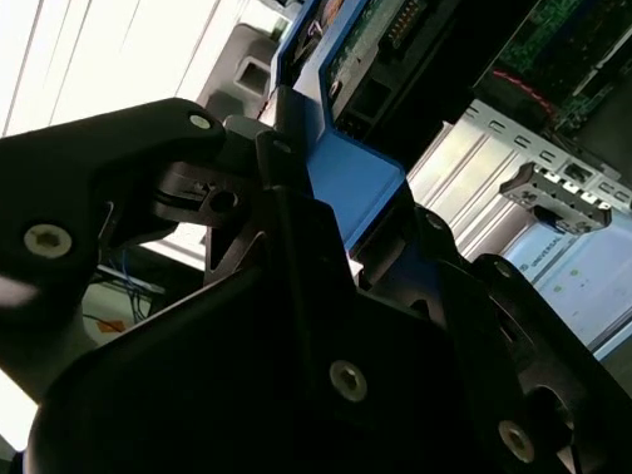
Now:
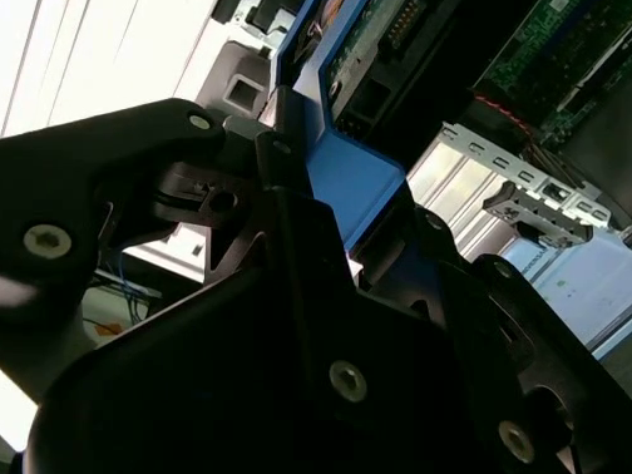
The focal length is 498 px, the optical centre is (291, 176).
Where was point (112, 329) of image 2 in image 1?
[114, 326]
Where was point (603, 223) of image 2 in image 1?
[625, 205]
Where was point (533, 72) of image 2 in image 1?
[549, 55]
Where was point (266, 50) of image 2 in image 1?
[277, 33]
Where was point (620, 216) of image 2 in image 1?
out of view
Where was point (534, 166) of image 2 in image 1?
[556, 145]
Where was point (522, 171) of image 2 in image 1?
[543, 150]
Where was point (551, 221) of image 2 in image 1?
[569, 205]
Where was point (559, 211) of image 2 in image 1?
[578, 194]
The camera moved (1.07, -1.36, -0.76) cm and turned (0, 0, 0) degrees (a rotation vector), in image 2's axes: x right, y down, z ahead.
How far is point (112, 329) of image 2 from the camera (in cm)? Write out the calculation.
In image 1: (114, 326)
Lens distortion: small
Corrected for the turn = (114, 326) rotated by (0, 0, 0) degrees = (114, 326)
Shift in y = 326 - 329 = -3 px, too small to triangulate
Depth by eye ~ 162.8 cm
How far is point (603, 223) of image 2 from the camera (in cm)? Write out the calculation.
In image 1: (625, 205)
Lens distortion: small
Corrected for the turn = (625, 205) rotated by (0, 0, 0) degrees = (625, 205)
Shift in x = 625 - 603 = 22 px
Pixels from centre = 625 - 291 = 334 px
Depth = (focal length * move right - pixels from centre * move ahead) / shift = (498 * 1.07 - 334 * (-0.76)) / 22 = (532.86 - (-253.84)) / 22 = 786.7 / 22 = 35.8 cm
